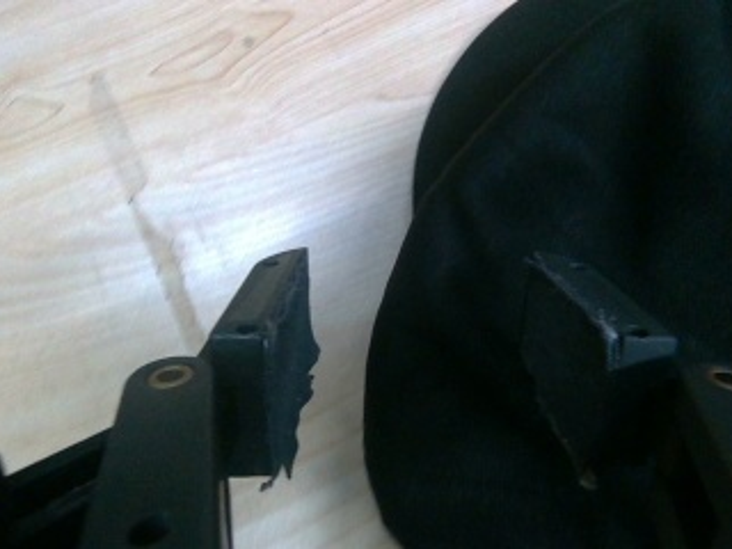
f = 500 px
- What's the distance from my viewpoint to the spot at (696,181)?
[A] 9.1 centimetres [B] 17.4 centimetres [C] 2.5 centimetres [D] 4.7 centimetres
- B
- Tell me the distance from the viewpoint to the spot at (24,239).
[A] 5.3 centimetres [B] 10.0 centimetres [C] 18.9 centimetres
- C
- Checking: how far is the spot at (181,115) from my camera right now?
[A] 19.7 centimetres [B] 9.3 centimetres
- A
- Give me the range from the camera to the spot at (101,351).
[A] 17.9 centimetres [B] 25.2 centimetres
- A
